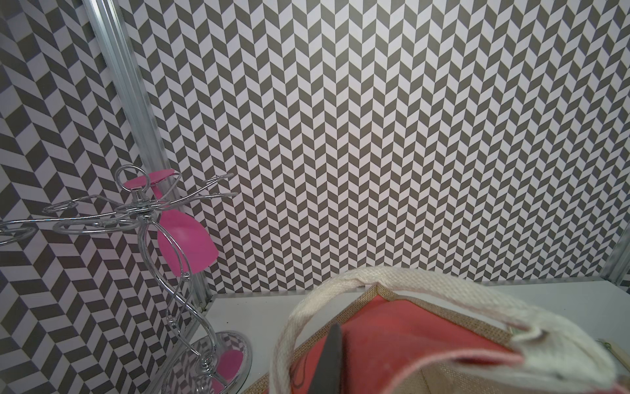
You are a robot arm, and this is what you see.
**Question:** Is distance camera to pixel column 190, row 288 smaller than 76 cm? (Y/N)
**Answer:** Y

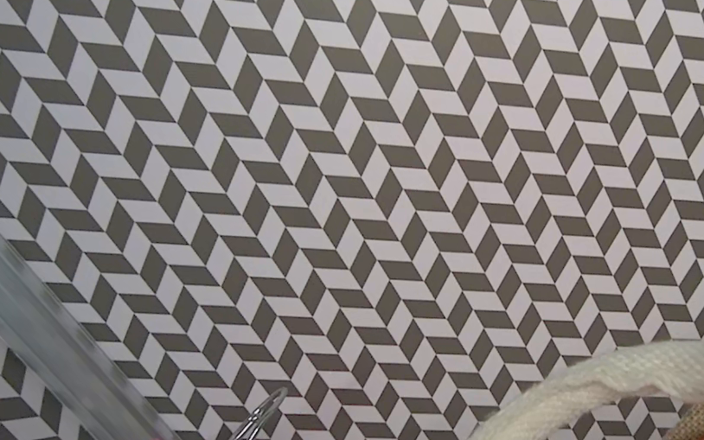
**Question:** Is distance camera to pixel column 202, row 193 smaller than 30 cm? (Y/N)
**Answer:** N

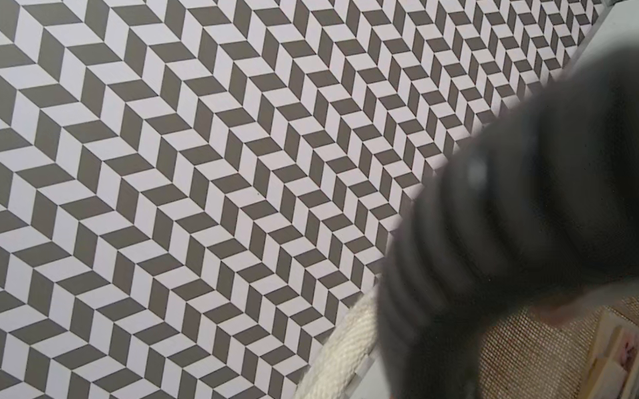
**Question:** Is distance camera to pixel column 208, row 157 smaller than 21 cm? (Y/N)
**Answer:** N

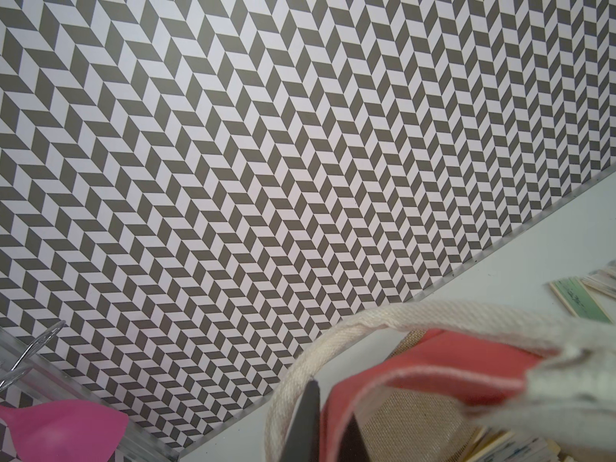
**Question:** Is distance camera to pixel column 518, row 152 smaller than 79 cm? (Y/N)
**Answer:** Y

